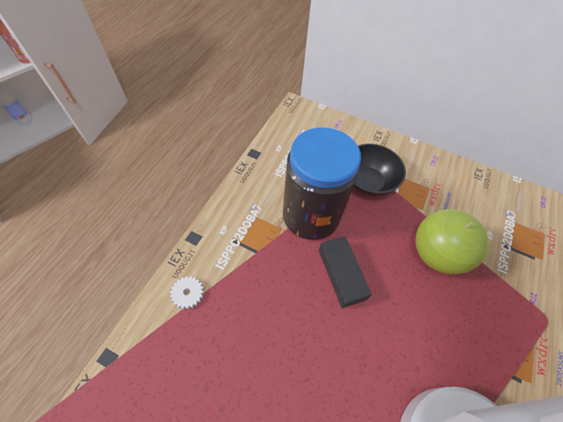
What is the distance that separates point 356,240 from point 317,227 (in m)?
0.074

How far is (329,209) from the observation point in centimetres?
37.8

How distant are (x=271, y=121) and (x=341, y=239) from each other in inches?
10.07

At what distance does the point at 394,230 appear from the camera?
18.28 inches

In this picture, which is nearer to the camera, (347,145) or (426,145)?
(347,145)

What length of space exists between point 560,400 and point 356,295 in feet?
0.635

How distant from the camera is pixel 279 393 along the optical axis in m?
0.357

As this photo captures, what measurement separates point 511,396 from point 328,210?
289 mm

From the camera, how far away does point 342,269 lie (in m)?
0.403

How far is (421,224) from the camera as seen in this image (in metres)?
0.421

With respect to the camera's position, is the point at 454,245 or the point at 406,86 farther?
the point at 406,86

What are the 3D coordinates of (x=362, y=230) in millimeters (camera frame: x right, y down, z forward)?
(113, 27, 462)

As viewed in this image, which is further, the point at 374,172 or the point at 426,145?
the point at 426,145

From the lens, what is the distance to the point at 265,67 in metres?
1.711

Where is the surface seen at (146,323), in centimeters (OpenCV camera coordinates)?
(-16.0, 13.4, 39.0)

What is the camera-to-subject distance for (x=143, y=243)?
1187 millimetres

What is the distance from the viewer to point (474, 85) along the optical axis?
53.7cm
